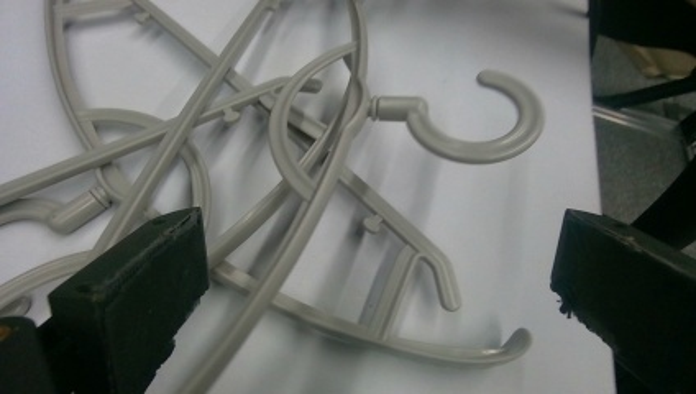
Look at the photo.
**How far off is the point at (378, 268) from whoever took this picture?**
About 20.0 centimeters.

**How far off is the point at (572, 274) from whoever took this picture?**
About 8.5 centimeters.

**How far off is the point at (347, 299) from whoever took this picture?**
About 18.9 centimeters.

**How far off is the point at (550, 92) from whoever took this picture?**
About 28.8 centimeters.

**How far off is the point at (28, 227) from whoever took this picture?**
About 18.9 centimeters.

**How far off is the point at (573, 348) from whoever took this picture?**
About 19.0 centimeters.

